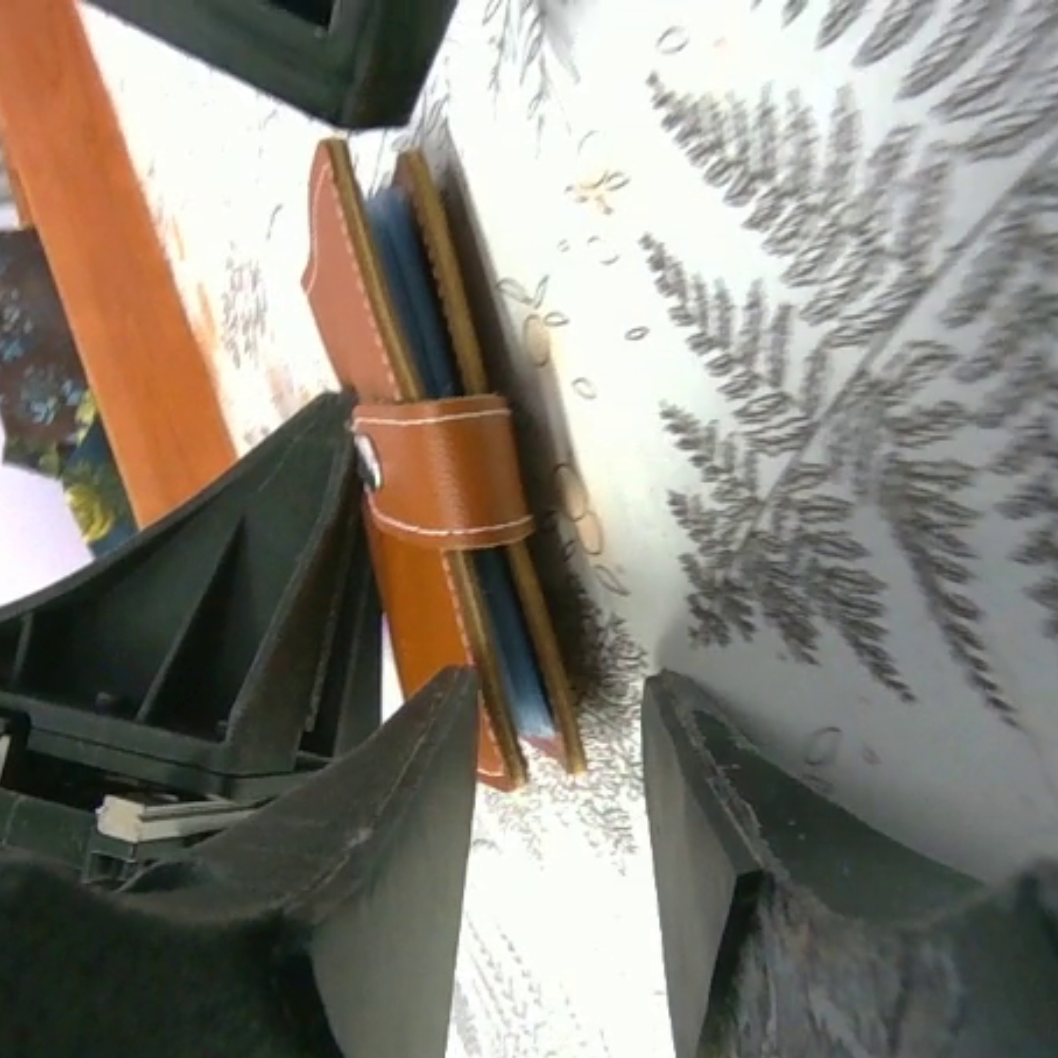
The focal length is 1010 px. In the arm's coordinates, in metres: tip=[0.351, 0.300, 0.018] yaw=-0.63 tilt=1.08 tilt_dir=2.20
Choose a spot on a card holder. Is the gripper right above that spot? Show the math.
Card holder: at (450, 523)
Where the gripper would land: (644, 662)
Error right in the picture ≈ -0.024 m
Error up in the picture ≈ 0.019 m
Picture right, in the arm's axes = (cos(yaw), sin(yaw)) = (cos(-0.63), sin(-0.63)) = (0.808, -0.589)
Picture up, in the arm's axes = (-sin(yaw), cos(yaw)) = (0.589, 0.808)
Move = error right * picture right + error up * picture up = -0.024 * (0.808, -0.589) + 0.019 * (0.589, 0.808) = (-0.008, 0.029) m
Target = tip + move = (0.351, 0.300) + (-0.008, 0.029) = (0.343, 0.329) m
Distance to move = sqrt((-0.008)^2 + 0.029^2) = 0.030 m
Lined up (within 0.02 m)? 0.030 >= 0.02, so no
